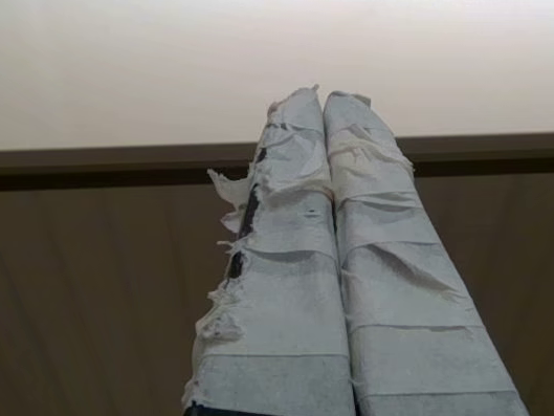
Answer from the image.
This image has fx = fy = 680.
(1) is the spot at x=448, y=182 closer than 20 cm to the camera
Return JSON.
Solution: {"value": false}
(2) How far does the camera sit from the spot at x=363, y=47, in centimetres? Return JSON.
Solution: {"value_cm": 51.8}
(3) At what distance from the camera does the spot at x=35, y=269 appear, in centimetres? Return JSON.
Solution: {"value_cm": 52.6}
(4) What's the distance to the spot at x=457, y=80 from the camera position, in centimetres? Return JSON.
Solution: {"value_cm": 48.9}
(5) Taking depth into account, what's the distance between the spot at x=363, y=47 and the spot at x=457, y=80, in centimetres? Return JSON.
Solution: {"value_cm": 7.6}
